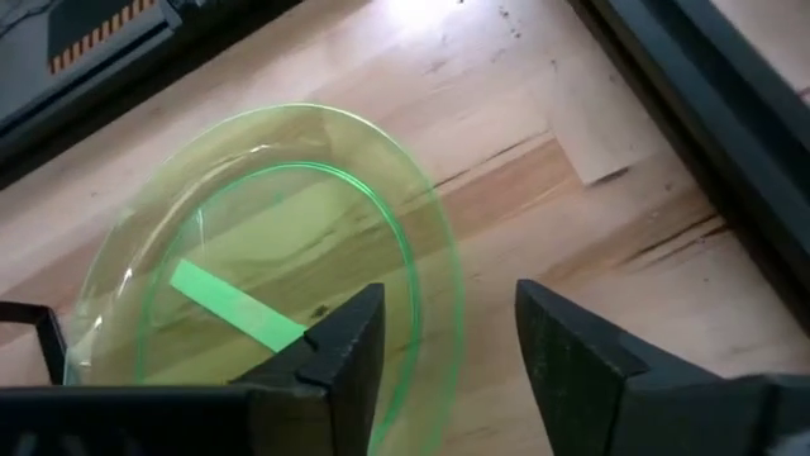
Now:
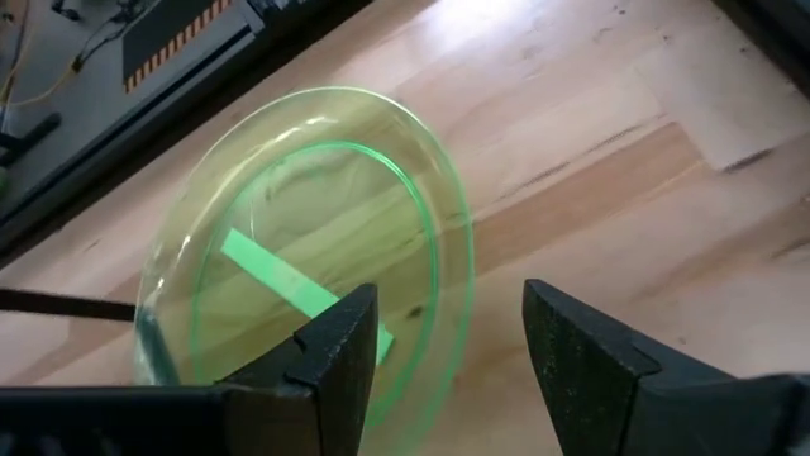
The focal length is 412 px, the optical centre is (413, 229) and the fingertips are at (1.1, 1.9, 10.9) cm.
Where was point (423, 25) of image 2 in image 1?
[342, 33]
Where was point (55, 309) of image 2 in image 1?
out of view
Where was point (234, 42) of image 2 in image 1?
[153, 35]
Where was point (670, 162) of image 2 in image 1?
[549, 175]
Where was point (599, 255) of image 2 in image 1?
[487, 256]
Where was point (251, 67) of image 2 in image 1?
[170, 62]
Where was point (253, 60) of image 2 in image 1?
[172, 55]
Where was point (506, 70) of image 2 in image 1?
[417, 81]
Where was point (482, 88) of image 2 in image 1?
[395, 97]
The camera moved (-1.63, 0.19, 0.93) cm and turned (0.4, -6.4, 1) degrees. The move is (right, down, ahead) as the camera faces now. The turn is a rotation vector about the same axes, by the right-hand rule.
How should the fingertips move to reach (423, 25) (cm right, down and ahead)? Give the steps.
Same point in image 1: (342, 33)
Lens distortion: small
Corrected for the turn = (342, 33) rotated by (-0.4, 6.4, -1) degrees = (386, 40)
Parallax in x = 386 - 423 = -37 px
Pixels from centre = 386 - 413 = -27 px
Depth = (focal length * move right - pixels from centre * move ahead) / parallax = (412 * (-1.63) - (-27) * 0.93) / (-37) = (-671.56 - (-25.11)) / (-37) = -646.45 / (-37) = 17.5 cm
Right of the camera = (x - centre x) * depth / focal length = (423 - 413) * 17.5 / 412 = 0.4 cm
Down from the camera = (y - centre y) * depth / focal length = (25 - 229) * 17.5 / 412 = -8.7 cm
Offset = (right, down, depth) - fingertips = (0.4, -8.7, 17.5) - (1.1, 1.9, 10.9) = (-0.7, -10.6, 6.6) cm
Would the fingertips close on that exact spot? no
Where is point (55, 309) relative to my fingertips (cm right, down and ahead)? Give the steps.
Same point in image 1: out of view, so can't triangulate
Depth by eye ~ 16.1 cm
Right of the camera ~ -14.2 cm
Down from the camera ~ 3.2 cm
Offset = (right, down, depth) - fingertips = (-14.2, 3.2, 16.1) - (1.1, 1.9, 10.9) = (-15.3, 1.3, 5.2) cm
Would the fingertips close on that exact spot? no
